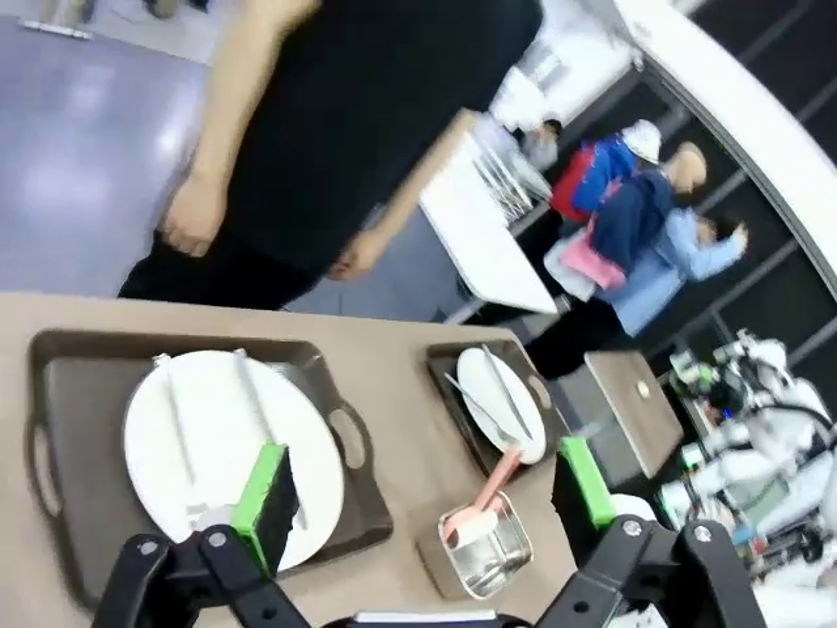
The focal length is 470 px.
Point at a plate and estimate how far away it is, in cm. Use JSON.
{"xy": [475, 373], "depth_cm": 91.7}
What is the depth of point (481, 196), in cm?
183.0
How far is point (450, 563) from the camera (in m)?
0.53
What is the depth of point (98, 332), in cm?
41.3
